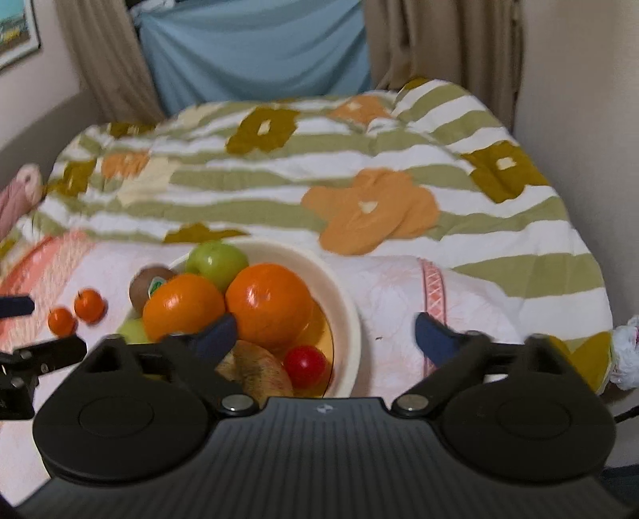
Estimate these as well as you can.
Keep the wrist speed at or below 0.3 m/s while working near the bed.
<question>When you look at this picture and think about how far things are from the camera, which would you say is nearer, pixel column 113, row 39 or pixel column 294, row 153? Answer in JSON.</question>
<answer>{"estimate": "pixel column 294, row 153"}</answer>
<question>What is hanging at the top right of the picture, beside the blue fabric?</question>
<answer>A brown curtain</answer>
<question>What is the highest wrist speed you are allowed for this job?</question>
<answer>0.3 m/s</answer>
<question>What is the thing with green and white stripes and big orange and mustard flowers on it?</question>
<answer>It is a bed cover with a striped floral pattern.</answer>
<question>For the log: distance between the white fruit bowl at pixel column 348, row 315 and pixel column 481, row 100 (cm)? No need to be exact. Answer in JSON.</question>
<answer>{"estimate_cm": 127}</answer>
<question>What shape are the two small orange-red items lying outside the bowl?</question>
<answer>Round</answer>
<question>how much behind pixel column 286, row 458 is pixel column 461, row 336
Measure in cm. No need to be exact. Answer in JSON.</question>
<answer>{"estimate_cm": 5}</answer>
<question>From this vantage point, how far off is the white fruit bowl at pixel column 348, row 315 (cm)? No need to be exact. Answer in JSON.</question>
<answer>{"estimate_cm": 19}</answer>
